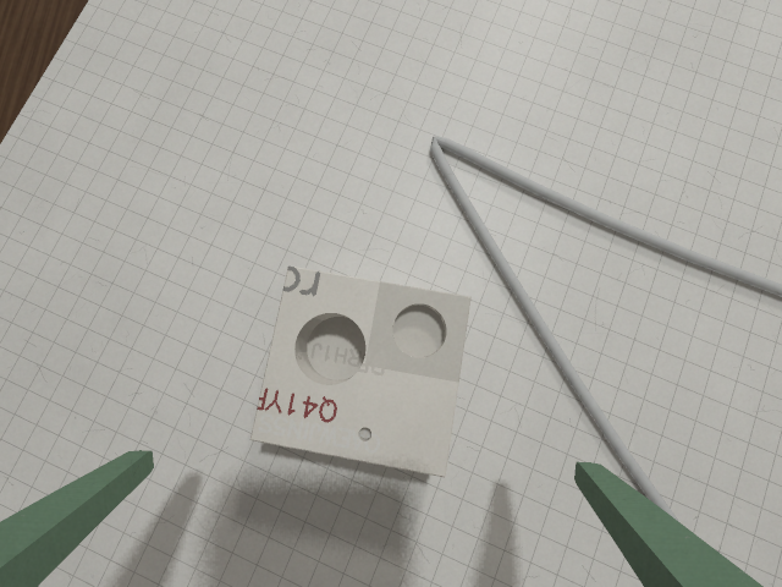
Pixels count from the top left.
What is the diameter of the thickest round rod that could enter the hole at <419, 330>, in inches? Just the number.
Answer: 0.7
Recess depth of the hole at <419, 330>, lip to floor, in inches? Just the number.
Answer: 0.2
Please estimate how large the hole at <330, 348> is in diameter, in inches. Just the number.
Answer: 0.9
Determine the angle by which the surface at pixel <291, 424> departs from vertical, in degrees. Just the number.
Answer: 90
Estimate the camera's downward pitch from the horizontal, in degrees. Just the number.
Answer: 82
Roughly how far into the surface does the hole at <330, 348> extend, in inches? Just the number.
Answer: 0.6
